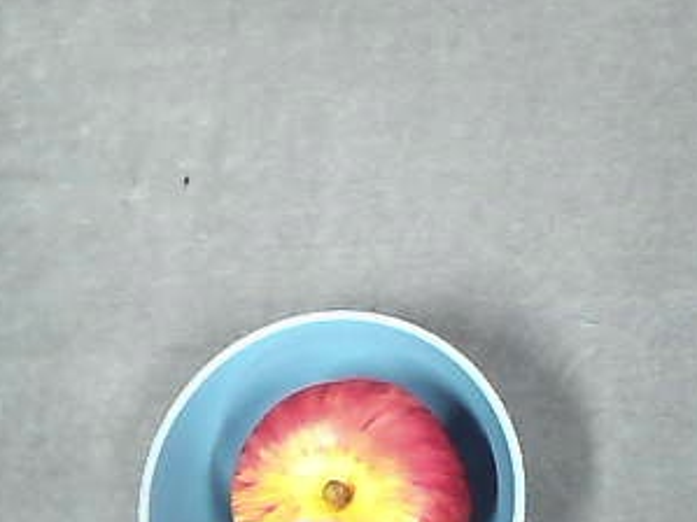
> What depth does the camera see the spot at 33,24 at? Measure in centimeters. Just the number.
50.2
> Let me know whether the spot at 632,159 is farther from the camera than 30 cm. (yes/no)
Yes
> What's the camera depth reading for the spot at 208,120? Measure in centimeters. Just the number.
45.4
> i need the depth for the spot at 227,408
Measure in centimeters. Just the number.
35.0
